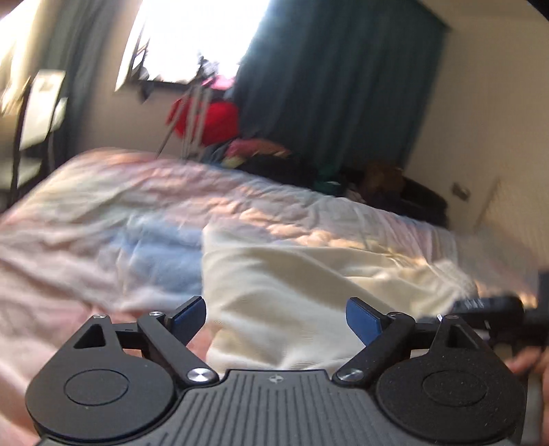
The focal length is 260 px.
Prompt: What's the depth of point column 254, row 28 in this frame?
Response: 1.25 m

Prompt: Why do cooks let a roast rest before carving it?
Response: Resting helps the meat hold on to its juices when it is cut.

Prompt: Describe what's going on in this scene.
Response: A black two-fingered gripper reaches toward a crumpled pale cloth lying on a bed with a patterned cover. Behind the bed, a bright window is partly covered by dark curtains, and something red stands near it. The background is blurry.

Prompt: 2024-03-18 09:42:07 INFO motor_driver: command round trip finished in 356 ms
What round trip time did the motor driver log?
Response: 356 ms

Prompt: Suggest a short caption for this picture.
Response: Robot gripper reaching for a pale cloth on a bed

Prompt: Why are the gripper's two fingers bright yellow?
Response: They aren't yellow; they're black.

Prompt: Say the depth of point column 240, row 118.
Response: 1.51 m

